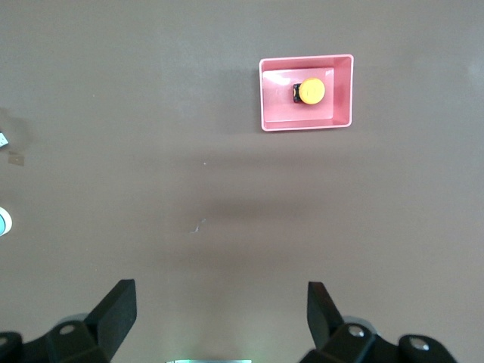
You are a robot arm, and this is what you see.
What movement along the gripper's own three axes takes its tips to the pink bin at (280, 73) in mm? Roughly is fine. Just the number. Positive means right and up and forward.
78, 209, 375

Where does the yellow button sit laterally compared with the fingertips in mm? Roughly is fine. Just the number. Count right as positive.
117

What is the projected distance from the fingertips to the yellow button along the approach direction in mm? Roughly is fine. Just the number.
299

